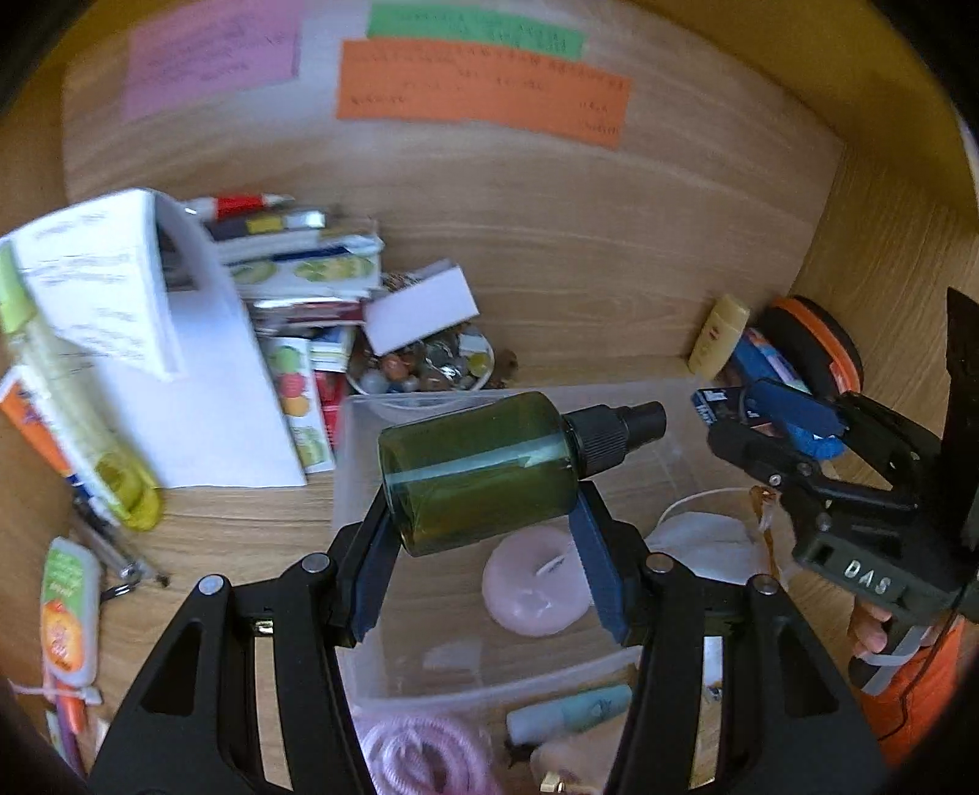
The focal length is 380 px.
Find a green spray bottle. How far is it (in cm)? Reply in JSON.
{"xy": [476, 471], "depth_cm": 9.8}
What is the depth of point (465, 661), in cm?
16.9
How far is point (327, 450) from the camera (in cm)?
23.2
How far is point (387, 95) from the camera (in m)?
0.181
